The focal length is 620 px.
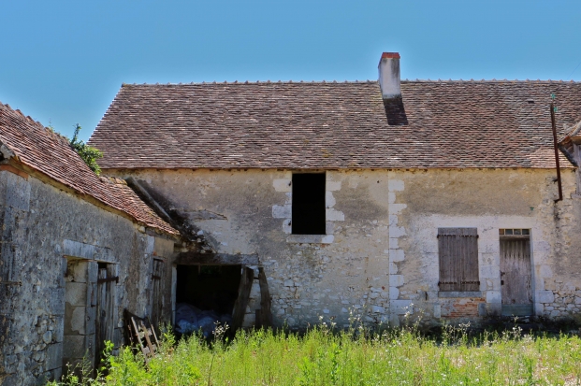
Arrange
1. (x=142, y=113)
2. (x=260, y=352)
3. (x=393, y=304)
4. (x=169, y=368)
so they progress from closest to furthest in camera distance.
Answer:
(x=169, y=368) < (x=260, y=352) < (x=393, y=304) < (x=142, y=113)

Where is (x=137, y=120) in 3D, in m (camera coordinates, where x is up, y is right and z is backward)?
(1.71, -3.58, -14.41)

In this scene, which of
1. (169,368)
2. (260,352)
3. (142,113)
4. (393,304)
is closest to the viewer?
(169,368)

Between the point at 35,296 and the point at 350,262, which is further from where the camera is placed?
the point at 350,262

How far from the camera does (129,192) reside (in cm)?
1164

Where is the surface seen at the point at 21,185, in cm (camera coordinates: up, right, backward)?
(8, -280, -645)

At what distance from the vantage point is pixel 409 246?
12.5m

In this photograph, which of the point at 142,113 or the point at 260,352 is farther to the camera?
the point at 142,113

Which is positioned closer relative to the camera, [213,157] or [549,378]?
[549,378]

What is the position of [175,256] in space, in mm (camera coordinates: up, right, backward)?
(-1258, -2277, -12250)

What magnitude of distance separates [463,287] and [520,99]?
5225 mm

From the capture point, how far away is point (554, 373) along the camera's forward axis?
7352mm

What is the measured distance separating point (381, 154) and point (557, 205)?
3.72 meters

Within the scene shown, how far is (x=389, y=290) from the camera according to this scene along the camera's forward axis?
1233 centimetres

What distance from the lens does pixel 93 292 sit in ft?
26.6

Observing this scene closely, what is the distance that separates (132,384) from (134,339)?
118 inches

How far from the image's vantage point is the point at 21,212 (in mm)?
6403

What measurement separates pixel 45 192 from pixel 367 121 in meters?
8.61

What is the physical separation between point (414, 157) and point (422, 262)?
2.16 m

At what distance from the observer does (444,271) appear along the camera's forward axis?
40.8 feet

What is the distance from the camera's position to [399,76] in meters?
15.0

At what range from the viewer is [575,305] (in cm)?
1229

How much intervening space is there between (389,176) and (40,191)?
759cm
